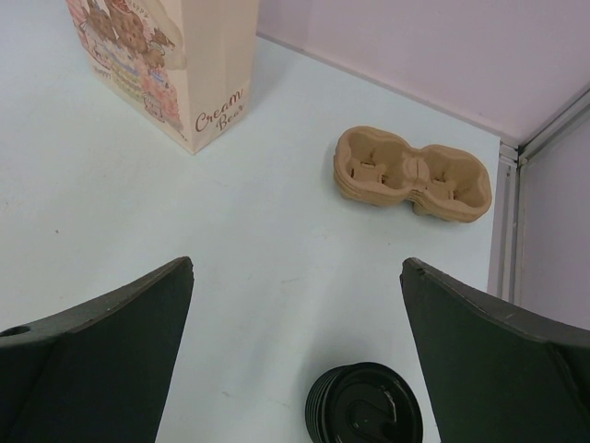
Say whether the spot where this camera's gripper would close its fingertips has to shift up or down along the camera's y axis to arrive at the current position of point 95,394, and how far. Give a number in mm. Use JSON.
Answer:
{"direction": "down", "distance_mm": 21}

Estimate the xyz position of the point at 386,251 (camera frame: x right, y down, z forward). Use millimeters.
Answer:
(116, 36, 478)

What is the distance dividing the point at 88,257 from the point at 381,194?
13.80 inches

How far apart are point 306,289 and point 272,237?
78 mm

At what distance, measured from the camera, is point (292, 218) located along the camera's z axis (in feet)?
1.557

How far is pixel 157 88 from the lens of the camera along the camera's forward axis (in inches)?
16.92

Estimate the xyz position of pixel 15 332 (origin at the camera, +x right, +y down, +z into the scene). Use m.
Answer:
(-0.061, 0.023, 0.076)

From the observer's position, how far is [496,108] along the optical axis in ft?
2.040

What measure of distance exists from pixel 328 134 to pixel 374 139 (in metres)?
0.091

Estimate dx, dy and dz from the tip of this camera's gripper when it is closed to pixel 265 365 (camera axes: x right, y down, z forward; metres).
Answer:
(-0.034, 0.135, 0.236)

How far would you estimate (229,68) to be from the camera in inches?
16.69

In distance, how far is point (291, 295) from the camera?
42.6 centimetres

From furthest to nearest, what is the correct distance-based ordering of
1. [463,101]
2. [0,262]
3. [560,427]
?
[463,101] → [0,262] → [560,427]

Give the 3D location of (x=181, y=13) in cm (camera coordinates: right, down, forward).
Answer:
(-10.7, -19.0, 32.3)

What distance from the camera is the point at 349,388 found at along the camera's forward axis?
31.9 cm

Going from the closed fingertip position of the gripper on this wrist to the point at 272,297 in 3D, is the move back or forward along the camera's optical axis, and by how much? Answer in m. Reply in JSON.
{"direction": "forward", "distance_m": 0.272}

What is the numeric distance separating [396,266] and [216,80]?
32.0 cm

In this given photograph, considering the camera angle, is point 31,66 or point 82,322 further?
point 31,66

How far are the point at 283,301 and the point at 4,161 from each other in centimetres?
38.4

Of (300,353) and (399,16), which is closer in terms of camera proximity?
(300,353)

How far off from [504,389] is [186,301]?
0.111 m

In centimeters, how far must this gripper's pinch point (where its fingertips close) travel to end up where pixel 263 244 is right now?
30.4

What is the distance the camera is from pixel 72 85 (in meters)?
0.509

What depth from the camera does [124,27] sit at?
383 mm

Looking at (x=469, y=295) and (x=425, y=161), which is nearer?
(x=469, y=295)

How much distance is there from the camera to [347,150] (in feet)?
1.526

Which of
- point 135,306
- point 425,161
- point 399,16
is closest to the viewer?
point 135,306
